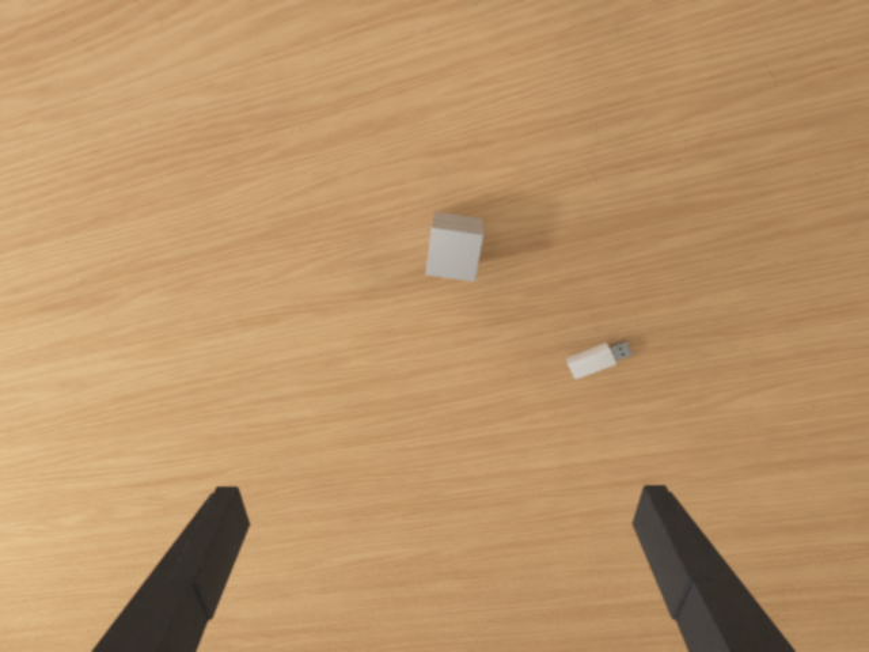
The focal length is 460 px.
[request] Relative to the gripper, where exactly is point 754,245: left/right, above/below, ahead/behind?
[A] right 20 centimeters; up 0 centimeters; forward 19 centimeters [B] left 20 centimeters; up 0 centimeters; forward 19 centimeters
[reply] [A] right 20 centimeters; up 0 centimeters; forward 19 centimeters
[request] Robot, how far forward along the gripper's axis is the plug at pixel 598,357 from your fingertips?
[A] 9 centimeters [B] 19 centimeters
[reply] [B] 19 centimeters
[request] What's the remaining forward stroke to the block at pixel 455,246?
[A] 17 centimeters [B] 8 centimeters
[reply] [A] 17 centimeters
